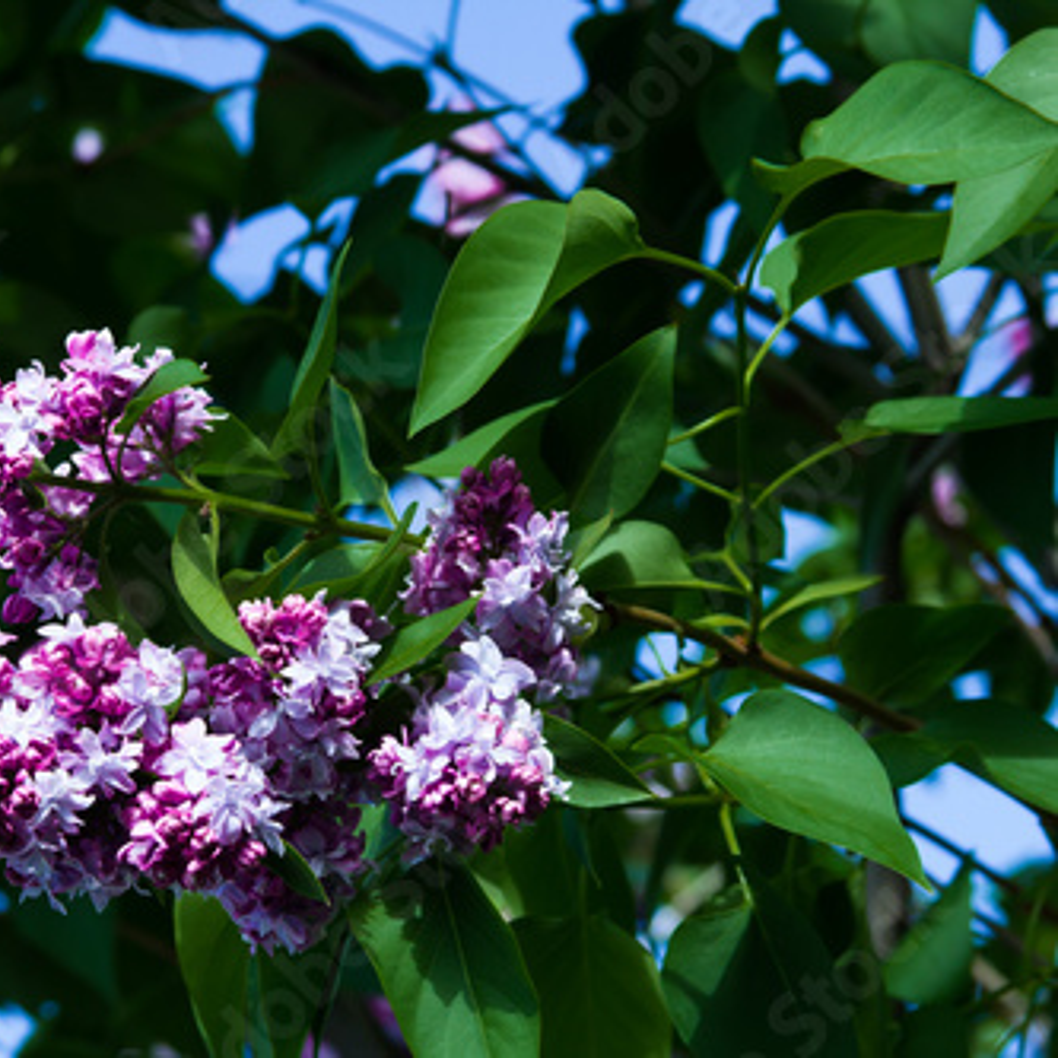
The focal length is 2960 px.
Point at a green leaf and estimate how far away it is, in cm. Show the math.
Position in the image: (513, 290)
Edges: (411, 430), (605, 195)
Size in pixels = √((605 − 411)² + (430 − 195)²) = 305 px
Real size ≈ 7.5 cm
Depth = focal length × real size ÷ size in pixels = 2960 × 7.5 ÷ 305 = 72.8 cm
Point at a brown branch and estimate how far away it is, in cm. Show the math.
Position in the image: (767, 665)
Edges: (602, 602), (922, 725)
Size in pixels = √((922 − 602)² + (725 − 602)²) = 343 px
Real size ≈ 8.9 cm
Depth = focal length × real size ÷ size in pixels = 2960 × 8.9 ÷ 343 = 76.8 cm
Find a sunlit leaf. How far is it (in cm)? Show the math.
Position in the image: (811, 779)
Edges: (732, 722), (926, 881)
Size in pixels = √((926 − 732)² + (881 − 722)²) = 251 px
Real size ≈ 5.9 cm
Depth = focal length × real size ÷ size in pixels = 2960 × 5.9 ÷ 251 = 69.6 cm
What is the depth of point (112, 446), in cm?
72.8
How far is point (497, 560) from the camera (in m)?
0.709
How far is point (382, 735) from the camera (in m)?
0.707
